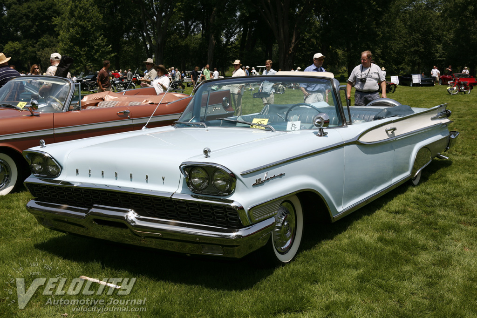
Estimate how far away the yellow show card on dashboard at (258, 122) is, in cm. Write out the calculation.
Opposite edges: (251, 122), (267, 123)
True span ≈ 14.1 cm
Span in the image = sqrt((267 - 251)^2 + (123 - 122)^2) = 16 px
Focal length ≈ 430 px
Depth = focal length * true span / span in the image = 430 * 14.1 / 16 = 378.9 cm
